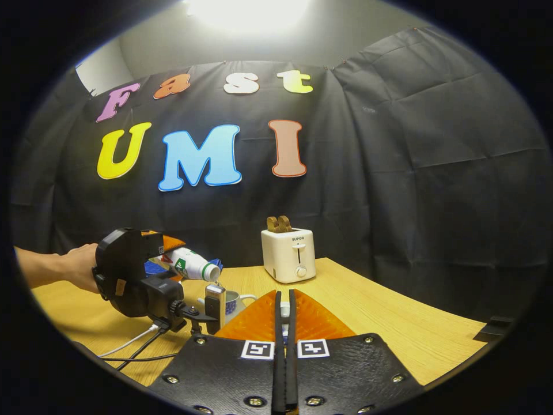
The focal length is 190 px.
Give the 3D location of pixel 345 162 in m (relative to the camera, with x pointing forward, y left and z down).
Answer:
(0.763, -0.310, -0.232)

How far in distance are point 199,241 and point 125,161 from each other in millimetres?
553

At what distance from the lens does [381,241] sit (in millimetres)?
579

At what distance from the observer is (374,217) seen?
62.5 cm

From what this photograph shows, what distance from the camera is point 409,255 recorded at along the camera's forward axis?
17.89 inches

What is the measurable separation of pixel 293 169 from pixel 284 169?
0.042 m

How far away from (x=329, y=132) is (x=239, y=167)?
48.0cm

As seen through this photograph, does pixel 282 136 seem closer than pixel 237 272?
No

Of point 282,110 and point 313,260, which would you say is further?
point 282,110

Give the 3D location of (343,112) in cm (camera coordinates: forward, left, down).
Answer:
(79.2, -34.2, -56.4)

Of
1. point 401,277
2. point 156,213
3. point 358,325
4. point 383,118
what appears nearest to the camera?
point 358,325

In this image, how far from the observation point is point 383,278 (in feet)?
1.753

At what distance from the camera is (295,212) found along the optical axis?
2.546 ft

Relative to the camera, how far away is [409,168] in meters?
0.477

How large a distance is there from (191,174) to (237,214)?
270mm

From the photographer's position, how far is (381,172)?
60.3 cm

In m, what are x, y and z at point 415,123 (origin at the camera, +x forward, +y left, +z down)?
(0.423, -0.465, -0.328)

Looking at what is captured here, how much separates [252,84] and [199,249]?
1028 mm

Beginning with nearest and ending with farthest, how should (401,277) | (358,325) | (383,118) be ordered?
(358,325) → (401,277) → (383,118)

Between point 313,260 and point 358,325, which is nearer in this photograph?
point 358,325

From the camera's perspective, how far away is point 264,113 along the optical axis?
0.800 meters

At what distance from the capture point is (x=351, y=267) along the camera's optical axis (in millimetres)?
683

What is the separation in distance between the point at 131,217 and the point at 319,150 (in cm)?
93.5
